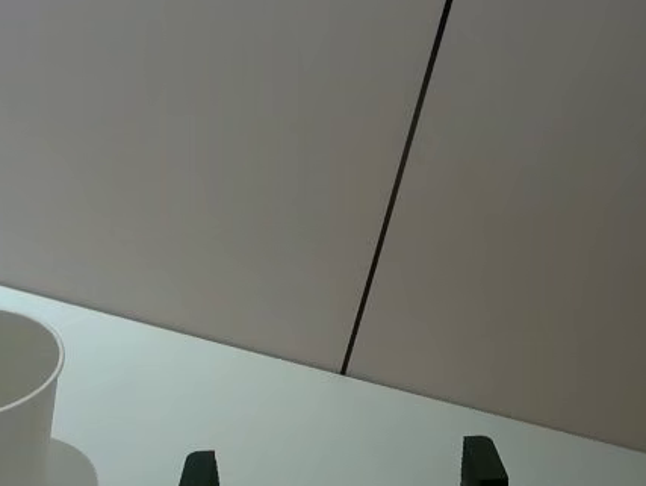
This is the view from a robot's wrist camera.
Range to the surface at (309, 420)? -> approx. 45.1cm
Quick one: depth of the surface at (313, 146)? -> approx. 42.6cm
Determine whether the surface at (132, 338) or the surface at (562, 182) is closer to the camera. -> the surface at (562, 182)
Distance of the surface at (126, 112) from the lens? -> approx. 43.8cm
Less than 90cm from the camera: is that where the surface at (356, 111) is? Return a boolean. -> true
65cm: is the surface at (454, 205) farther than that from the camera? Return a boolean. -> false
